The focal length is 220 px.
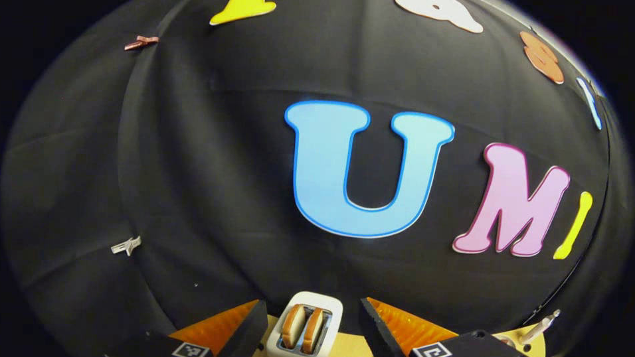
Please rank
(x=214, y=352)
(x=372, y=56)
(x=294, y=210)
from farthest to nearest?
(x=294, y=210), (x=372, y=56), (x=214, y=352)

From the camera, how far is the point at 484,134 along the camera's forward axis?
0.341 meters

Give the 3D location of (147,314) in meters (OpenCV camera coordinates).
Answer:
(-0.616, 0.520, 0.416)

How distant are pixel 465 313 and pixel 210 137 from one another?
895 mm

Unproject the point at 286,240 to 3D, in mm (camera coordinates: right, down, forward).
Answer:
(-73, 166, 479)

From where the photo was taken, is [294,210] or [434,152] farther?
[294,210]

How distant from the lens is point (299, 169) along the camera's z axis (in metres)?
0.440

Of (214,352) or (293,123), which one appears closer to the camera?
(214,352)

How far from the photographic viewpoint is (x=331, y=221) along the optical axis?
1.472 feet

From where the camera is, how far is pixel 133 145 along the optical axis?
427mm

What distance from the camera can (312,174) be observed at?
1.434 ft

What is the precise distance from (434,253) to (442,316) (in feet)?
0.896

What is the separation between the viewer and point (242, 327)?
8.8 centimetres

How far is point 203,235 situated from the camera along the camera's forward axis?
1.665ft

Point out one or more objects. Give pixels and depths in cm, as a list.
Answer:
- white toaster (304, 340): 29.0 cm

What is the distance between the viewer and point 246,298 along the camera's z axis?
543 millimetres

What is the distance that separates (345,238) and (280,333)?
0.280m

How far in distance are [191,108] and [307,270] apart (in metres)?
0.543
